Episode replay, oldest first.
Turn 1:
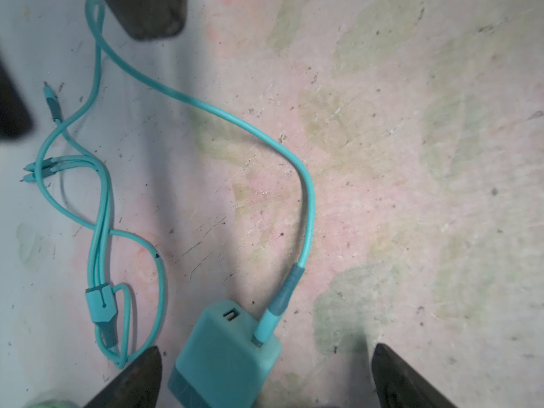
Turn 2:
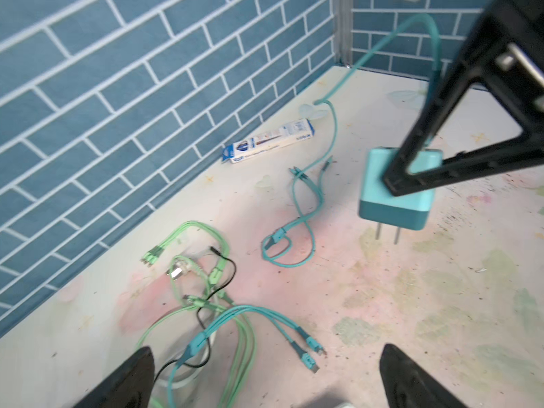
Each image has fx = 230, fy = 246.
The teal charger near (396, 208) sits 145 millimetres from the camera.
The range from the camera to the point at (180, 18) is 410 millimetres.
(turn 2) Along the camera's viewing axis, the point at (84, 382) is 306 millimetres out.
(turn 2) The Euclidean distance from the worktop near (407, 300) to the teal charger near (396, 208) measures 184 millimetres.
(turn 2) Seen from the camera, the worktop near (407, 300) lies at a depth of 271 millimetres.
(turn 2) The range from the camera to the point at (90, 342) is 342 millimetres.
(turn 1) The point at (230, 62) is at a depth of 142 millimetres.
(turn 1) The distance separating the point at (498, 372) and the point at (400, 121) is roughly 101 millimetres.
